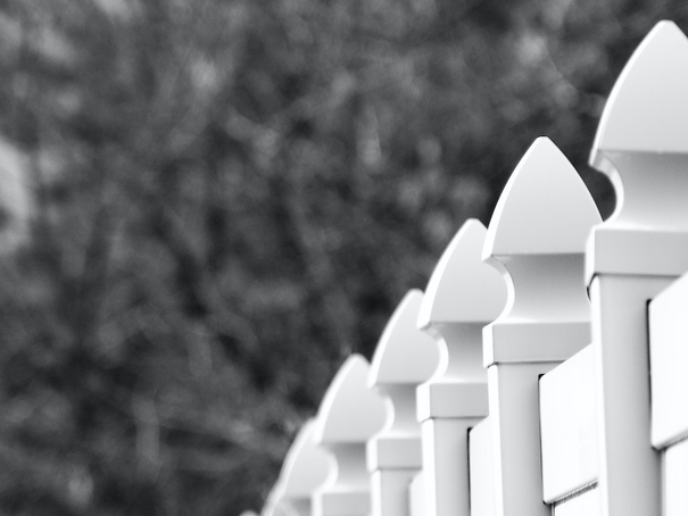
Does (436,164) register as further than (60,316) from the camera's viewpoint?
No

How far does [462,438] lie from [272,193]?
1874cm

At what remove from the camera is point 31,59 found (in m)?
28.0

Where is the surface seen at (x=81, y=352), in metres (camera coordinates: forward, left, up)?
(24.37, 1.86, -0.67)

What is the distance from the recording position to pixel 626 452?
338 cm

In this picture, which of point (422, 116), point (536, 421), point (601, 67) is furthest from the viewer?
point (422, 116)

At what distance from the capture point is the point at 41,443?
25.0 meters

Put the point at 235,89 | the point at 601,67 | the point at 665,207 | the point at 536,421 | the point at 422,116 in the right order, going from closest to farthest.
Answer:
the point at 665,207 → the point at 536,421 → the point at 601,67 → the point at 422,116 → the point at 235,89

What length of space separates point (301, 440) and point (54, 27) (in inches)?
854

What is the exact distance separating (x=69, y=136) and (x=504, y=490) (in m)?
22.9

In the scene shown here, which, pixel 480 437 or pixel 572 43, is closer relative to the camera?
pixel 480 437

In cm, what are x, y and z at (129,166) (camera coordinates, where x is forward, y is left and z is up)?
(2502, 157, 67)

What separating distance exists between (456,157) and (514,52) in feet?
3.33

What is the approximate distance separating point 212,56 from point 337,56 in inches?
146

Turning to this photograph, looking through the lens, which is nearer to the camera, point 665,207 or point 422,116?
point 665,207

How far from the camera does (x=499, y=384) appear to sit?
161 inches

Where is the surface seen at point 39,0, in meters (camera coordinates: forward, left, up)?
(28.68, 2.55, 2.15)

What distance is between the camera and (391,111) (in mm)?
20867

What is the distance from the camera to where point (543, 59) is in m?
18.2

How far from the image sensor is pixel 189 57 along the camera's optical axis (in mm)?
24883

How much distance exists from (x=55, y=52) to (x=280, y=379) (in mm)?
7811

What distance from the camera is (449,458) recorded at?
471cm

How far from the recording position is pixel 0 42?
28641 mm
